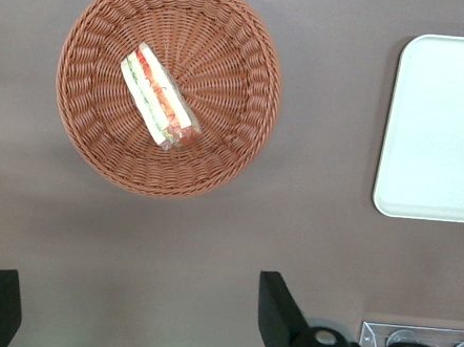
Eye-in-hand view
In a horizontally flipped print of this photo, which half, right or left, should you tell a friend to check for the sandwich?
[a] left
[b] right
[b]
If the sandwich were slid sideways to the farther side edge of the photo, which edge would it reach, left or right?
[a] right
[b] left
[a]
